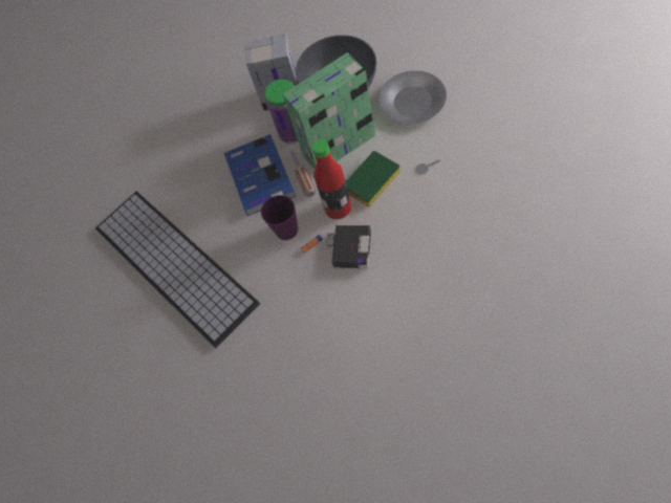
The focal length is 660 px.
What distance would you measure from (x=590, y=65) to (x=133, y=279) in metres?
1.129

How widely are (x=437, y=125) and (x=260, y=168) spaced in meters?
0.412

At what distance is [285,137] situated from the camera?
152.2 centimetres

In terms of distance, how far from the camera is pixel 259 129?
1.580 m

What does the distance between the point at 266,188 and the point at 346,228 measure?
21.5 cm

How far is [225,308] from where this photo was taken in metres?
1.363

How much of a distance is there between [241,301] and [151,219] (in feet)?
1.025

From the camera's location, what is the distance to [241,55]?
66.78 inches

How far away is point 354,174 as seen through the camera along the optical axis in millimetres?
1452

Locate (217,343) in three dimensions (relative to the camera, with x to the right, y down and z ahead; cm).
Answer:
(-23.9, 18.6, 133.5)

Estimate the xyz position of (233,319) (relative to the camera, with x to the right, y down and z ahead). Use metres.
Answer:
(-0.210, 0.138, 1.350)

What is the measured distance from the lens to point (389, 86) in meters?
1.559

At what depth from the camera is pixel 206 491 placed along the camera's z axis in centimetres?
122.0

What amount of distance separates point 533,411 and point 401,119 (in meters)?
0.691

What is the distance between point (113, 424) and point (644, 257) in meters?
1.086

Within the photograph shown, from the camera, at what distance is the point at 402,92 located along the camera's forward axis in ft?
5.117

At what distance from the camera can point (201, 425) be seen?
4.190 feet

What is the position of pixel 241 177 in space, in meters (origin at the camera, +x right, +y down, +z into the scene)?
(-0.213, -0.168, 1.495)
